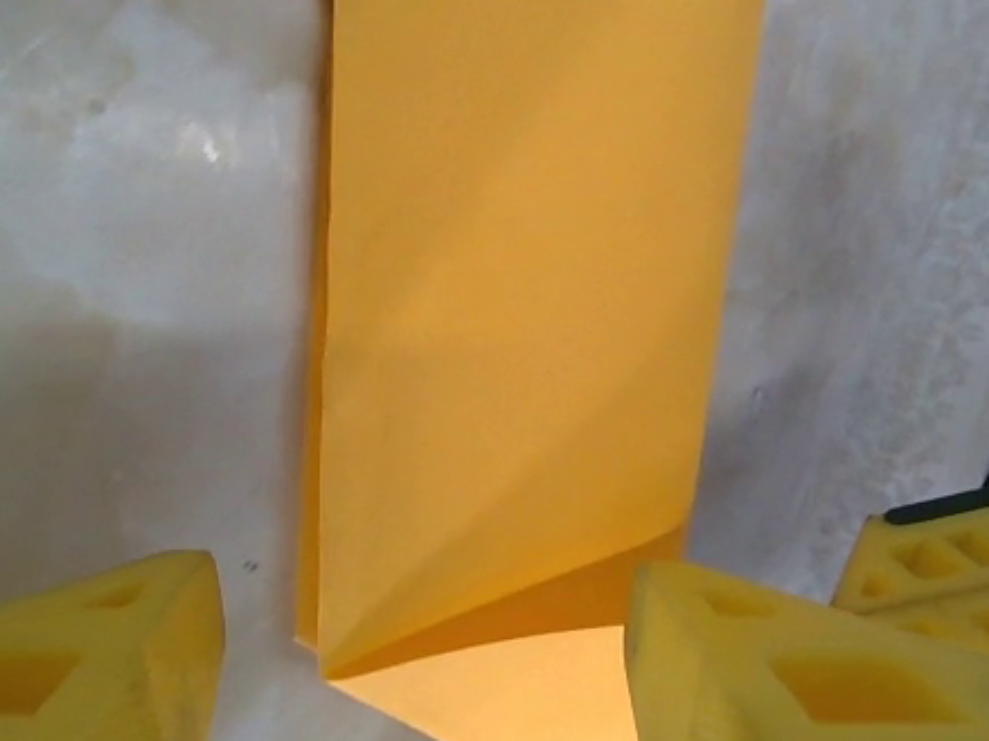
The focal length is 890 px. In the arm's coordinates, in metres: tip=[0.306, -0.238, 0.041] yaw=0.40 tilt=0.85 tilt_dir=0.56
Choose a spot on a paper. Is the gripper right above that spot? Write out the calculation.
Paper: at (535, 122)
Where the gripper would land: (263, 504)
Gap right in the image ≈ 0.046 m
Gap up in the image ≈ 0.042 m
Image right, in the arm's axes = (cos(yaw), sin(yaw)) = (cos(0.40), sin(0.40)) = (0.921, 0.389)
Image up, in the arm's axes = (-sin(yaw), cos(yaw)) = (-0.389, 0.921)
Move = gap right × image right + gap up × image up = 0.046 × (0.921, 0.389) + 0.042 × (-0.389, 0.921) = (0.026, 0.057) m
Target = tip + move = (0.306, -0.238) + (0.026, 0.057) = (0.332, -0.181) m
Length of the move = √(0.026² + 0.057²) = 0.063 m
Lined up (within 0.02 m)? 0.063 ≥ 0.02, so no
